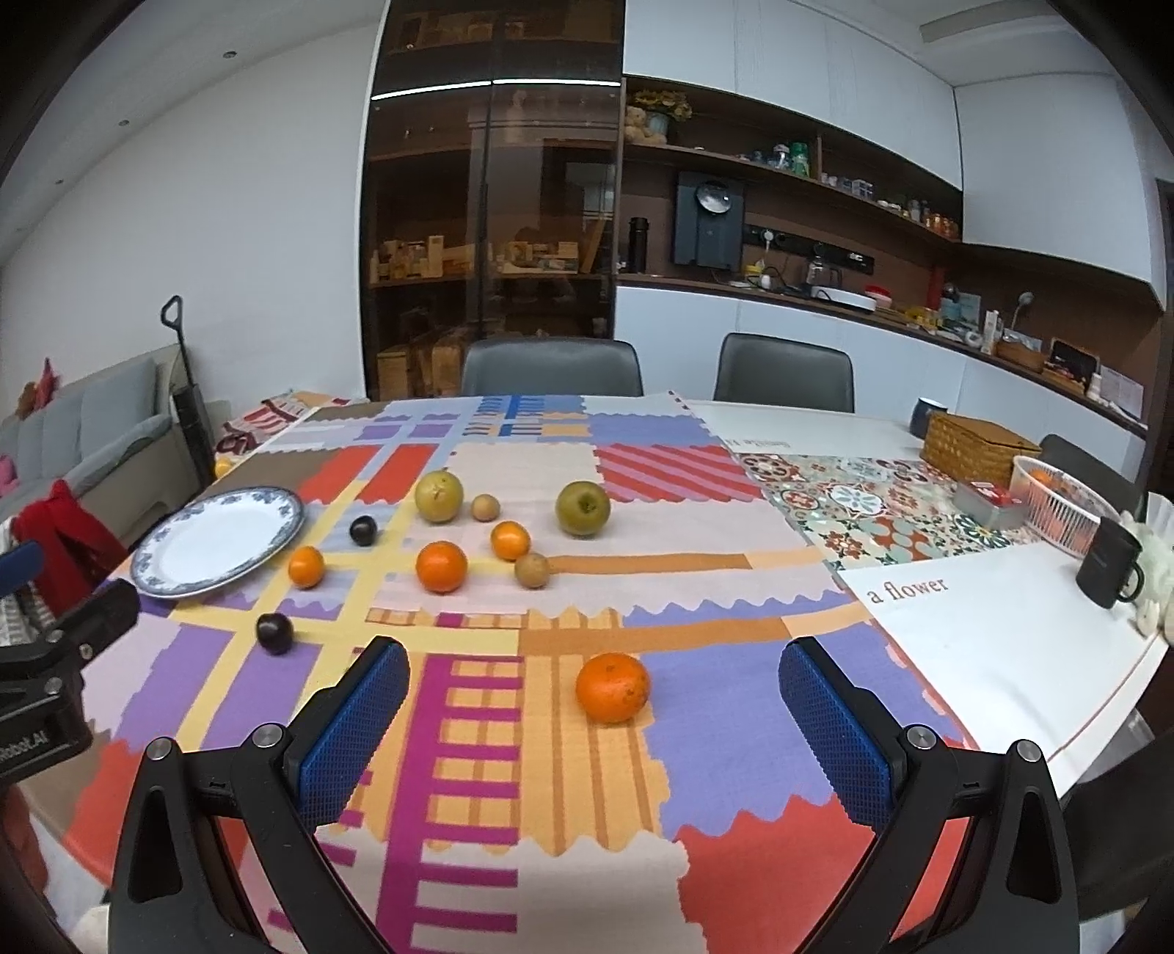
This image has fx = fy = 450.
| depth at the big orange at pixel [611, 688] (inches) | 8.7 |
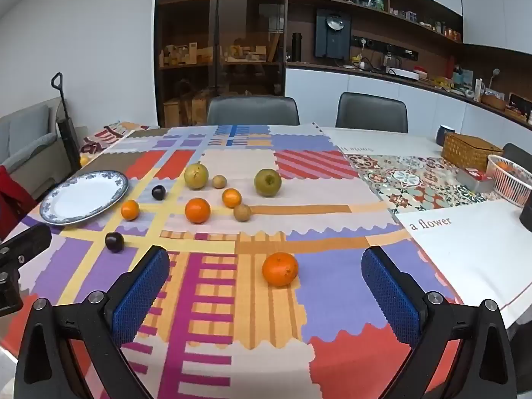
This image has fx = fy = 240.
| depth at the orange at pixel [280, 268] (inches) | 9.4 |
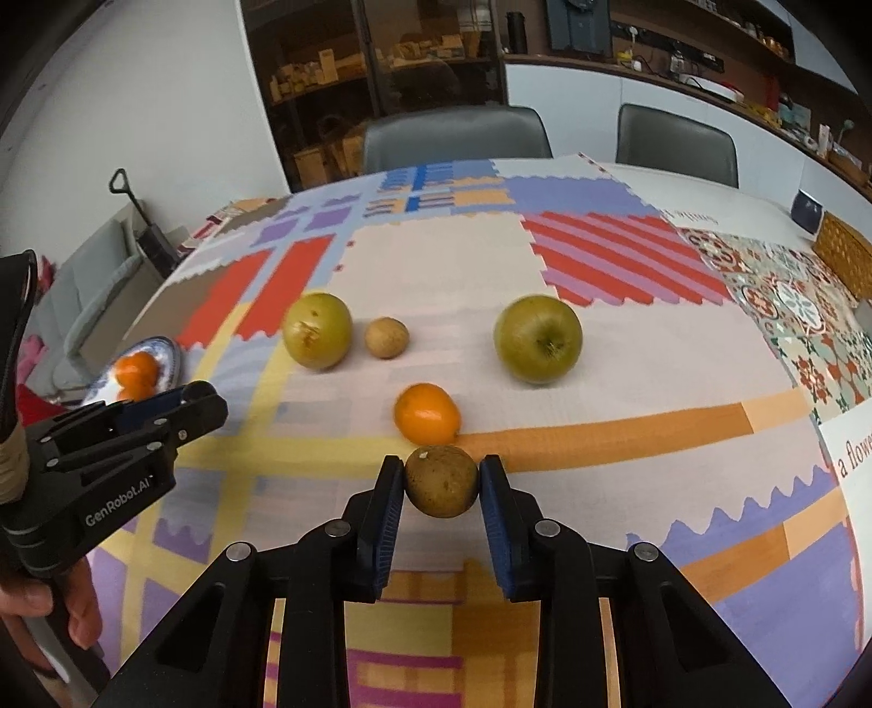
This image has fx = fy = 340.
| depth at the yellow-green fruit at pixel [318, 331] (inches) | 7.3 |
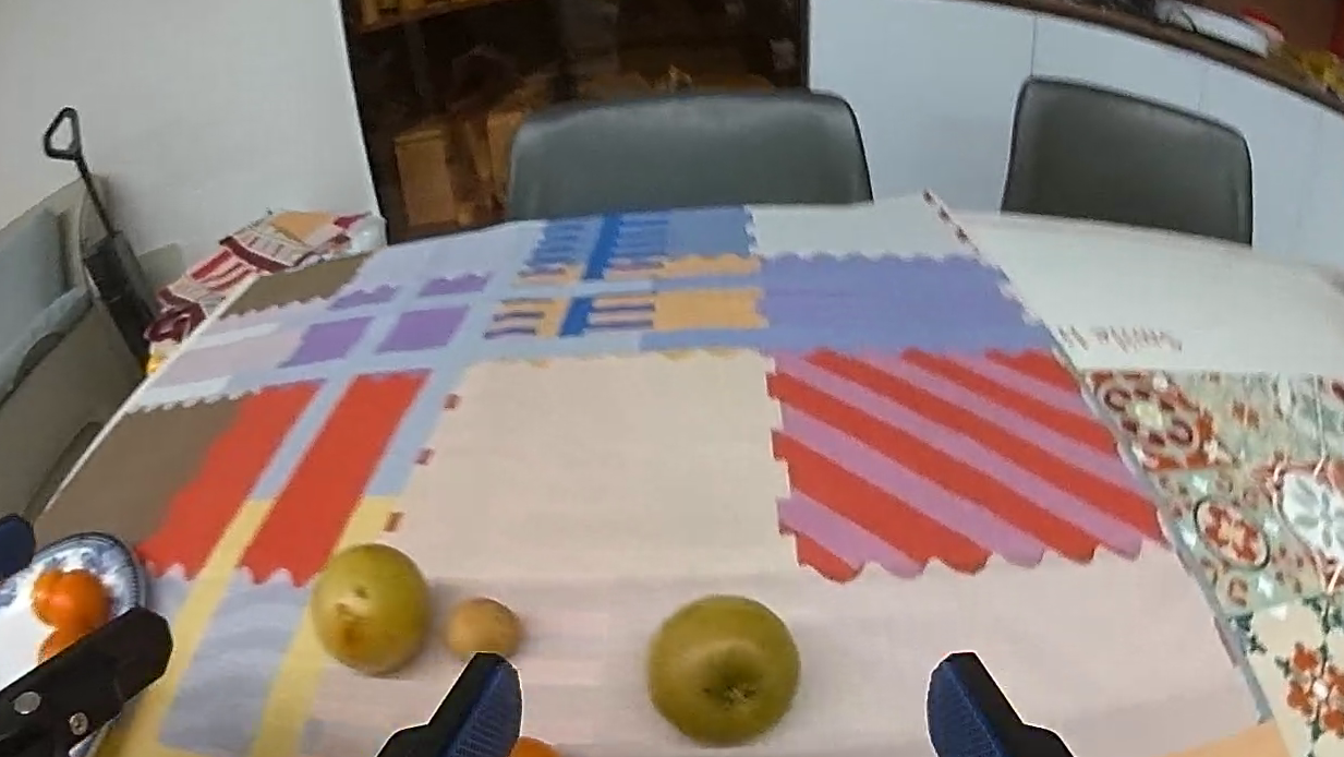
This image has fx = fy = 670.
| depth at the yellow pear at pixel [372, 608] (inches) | 8.3 |
